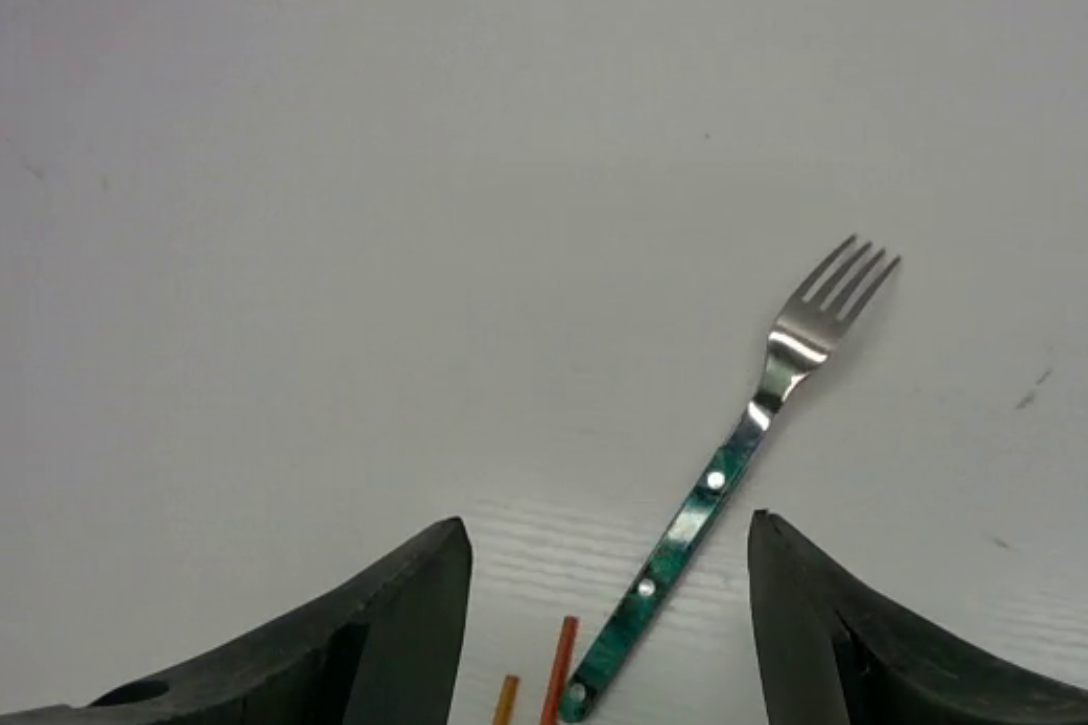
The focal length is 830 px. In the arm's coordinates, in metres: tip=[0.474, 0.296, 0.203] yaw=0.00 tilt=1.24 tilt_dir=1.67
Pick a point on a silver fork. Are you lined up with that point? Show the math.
Silver fork: pixel (838, 287)
Going straight down, the gripper lands at: (754, 634)
Error right in the picture ~ 0.043 m
Error up in the picture ~ 0.133 m
Picture right, in the arm's axes = (cos(yaw), sin(yaw)) = (cos(0.00), sin(0.00)) = (1.000, 0.000)
Picture up, in the arm's axes = (-sin(yaw), cos(yaw)) = (0.000, 1.000)
Move = error right * picture right + error up * picture up = 0.043 * (1.000, 0.000) + 0.133 * (0.000, 1.000) = (0.043, 0.133) m
Goal = tip + move = (0.474, 0.296) + (0.043, 0.133) = (0.517, 0.429) m
Length of the move = sqrt(0.043**2 + 0.133**2) = 0.140 m
Lined up (within 0.02 m)? 0.140 >= 0.02, so no
